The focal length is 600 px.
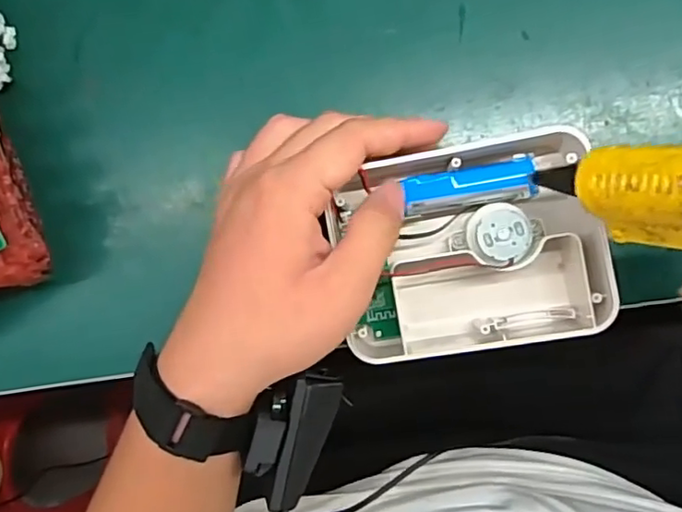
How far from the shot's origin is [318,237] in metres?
0.275

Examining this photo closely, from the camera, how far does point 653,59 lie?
0.327 metres

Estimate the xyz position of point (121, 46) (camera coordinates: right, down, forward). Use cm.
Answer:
(-13.0, -12.4, 34.9)

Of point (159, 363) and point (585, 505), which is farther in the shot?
point (585, 505)

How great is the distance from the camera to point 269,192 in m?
0.263

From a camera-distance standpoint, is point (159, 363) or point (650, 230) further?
point (159, 363)

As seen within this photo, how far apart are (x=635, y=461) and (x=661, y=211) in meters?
0.295

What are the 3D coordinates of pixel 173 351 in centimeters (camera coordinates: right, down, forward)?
(-8.0, 4.6, 28.2)

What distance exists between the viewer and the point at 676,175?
22.1 cm

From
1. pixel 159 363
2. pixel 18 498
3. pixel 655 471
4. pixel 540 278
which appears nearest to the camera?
pixel 159 363

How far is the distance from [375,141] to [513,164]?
0.074 m

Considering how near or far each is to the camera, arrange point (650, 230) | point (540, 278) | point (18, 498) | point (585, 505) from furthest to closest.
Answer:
point (18, 498) > point (585, 505) > point (540, 278) > point (650, 230)

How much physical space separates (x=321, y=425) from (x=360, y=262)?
0.287 feet

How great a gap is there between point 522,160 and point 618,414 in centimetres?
25.3

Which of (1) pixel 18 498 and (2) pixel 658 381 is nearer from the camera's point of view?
(2) pixel 658 381

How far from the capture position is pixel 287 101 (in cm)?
34.1

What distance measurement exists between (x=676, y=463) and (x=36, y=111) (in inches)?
19.47

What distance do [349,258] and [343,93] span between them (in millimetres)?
115

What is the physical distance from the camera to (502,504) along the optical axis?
385 mm

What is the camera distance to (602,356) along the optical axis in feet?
1.514

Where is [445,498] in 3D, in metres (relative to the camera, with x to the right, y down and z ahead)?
(0.068, 0.159, 0.402)

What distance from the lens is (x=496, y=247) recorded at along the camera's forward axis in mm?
295

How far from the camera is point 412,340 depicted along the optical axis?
0.328m
